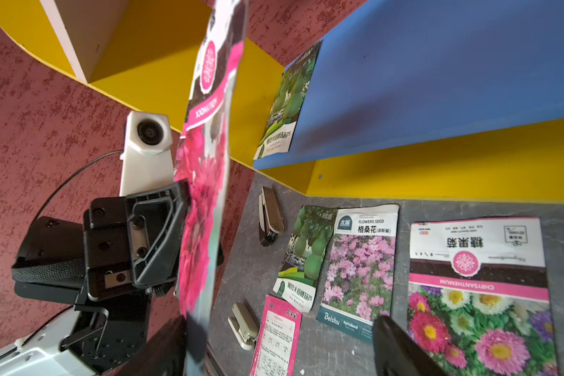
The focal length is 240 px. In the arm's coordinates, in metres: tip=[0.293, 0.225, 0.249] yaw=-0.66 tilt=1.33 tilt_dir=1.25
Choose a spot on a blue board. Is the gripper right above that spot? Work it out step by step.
Blue board: pixel (445, 61)
Where the gripper would land: (276, 331)
Error right in the picture ≈ 0.096 m
Error up in the picture ≈ 0.168 m
Picture right, in the arm's axes = (cos(yaw), sin(yaw)) = (cos(-0.66), sin(-0.66)) = (0.790, -0.613)
Picture up, in the arm's axes = (-sin(yaw), cos(yaw)) = (0.613, 0.790)
Move = error right × picture right + error up × picture up = 0.096 × (0.790, -0.613) + 0.168 × (0.613, 0.790) = (0.179, 0.074) m
New position = tip + move = (0.293, 0.225) + (0.179, 0.074) = (0.472, 0.299) m
Length of the move = √(0.179² + 0.074²) = 0.194 m
Lined up (within 0.02 m)? 0.194 ≥ 0.02, so no
